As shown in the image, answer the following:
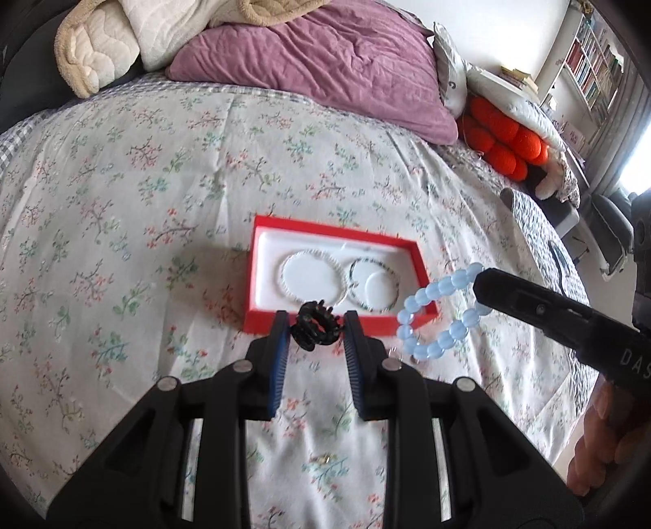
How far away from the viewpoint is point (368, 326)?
0.21 metres

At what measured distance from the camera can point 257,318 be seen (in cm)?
18.2

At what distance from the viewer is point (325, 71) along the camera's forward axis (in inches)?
18.68

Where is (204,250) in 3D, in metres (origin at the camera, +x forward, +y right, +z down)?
(0.239, -0.113, -0.006)

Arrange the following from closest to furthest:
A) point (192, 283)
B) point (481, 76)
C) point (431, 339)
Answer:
point (192, 283) < point (431, 339) < point (481, 76)

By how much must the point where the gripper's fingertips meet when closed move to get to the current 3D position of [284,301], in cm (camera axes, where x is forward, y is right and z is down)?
(7.4, -2.5, 0.3)

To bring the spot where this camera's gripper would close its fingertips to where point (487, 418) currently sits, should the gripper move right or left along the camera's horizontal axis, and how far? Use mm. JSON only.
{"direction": "right", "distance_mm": 50}

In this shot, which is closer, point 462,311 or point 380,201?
point 462,311

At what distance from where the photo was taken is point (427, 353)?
0.12 metres

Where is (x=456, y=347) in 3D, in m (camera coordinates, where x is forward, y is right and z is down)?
(0.260, 0.176, 0.113)

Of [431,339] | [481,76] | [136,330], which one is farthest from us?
[481,76]

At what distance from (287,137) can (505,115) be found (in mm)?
776

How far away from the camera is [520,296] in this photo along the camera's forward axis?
0.08 meters

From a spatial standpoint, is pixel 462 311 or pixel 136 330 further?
pixel 462 311

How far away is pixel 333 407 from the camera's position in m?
0.19

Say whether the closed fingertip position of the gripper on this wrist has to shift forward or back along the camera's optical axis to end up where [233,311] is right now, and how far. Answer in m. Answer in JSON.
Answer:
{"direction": "forward", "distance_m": 0.088}

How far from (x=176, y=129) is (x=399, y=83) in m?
0.57

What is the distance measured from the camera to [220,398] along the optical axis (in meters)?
0.06

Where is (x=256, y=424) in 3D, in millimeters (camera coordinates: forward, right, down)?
(164, -47, 134)

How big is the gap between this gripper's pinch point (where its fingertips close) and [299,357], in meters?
0.10

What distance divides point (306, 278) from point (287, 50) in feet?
1.79

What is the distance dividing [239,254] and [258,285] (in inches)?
2.54

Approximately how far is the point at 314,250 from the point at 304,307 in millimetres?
126

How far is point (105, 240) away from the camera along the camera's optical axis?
201 mm

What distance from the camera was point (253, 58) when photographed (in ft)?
1.36

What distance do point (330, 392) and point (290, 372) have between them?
0.134 feet
